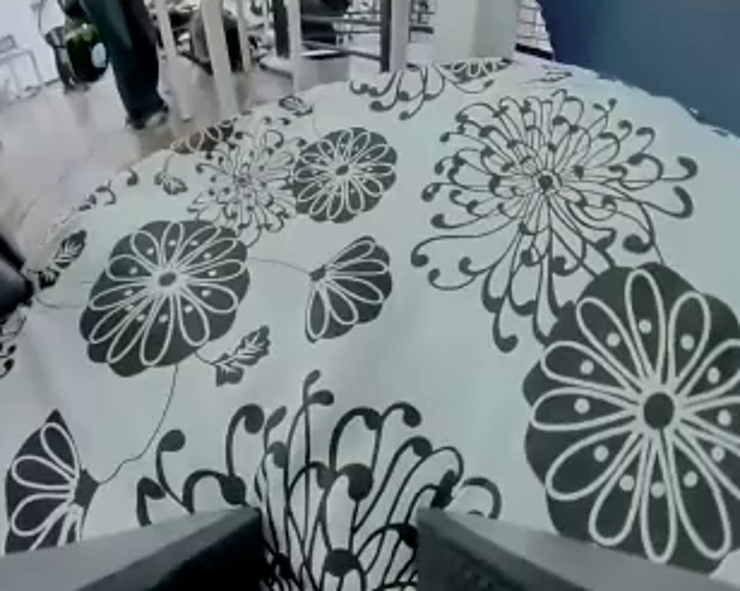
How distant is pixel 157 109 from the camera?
74.73 inches

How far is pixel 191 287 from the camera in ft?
0.574

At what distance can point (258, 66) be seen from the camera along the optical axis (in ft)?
9.281

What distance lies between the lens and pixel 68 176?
1428 millimetres

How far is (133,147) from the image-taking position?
63.12 inches

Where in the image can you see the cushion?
(529, 301)
